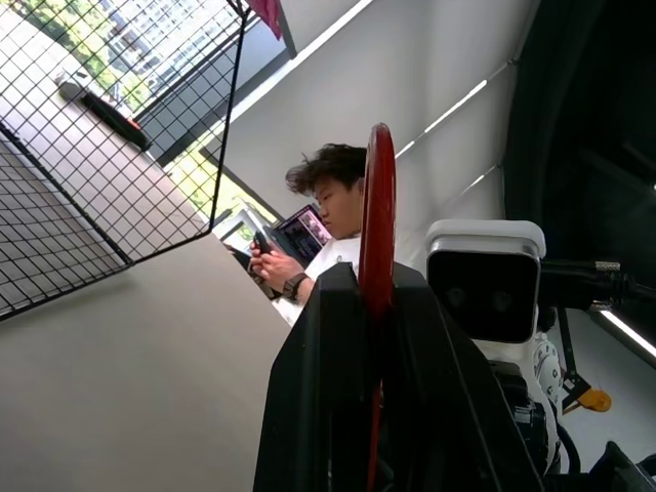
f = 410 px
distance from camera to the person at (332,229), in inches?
39.5 in

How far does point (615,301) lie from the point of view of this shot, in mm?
147 mm

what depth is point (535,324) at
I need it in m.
0.160 m

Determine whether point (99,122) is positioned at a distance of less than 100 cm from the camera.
Yes

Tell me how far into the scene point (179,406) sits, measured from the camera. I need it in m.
0.250 m

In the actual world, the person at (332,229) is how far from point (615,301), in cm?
86.4 cm

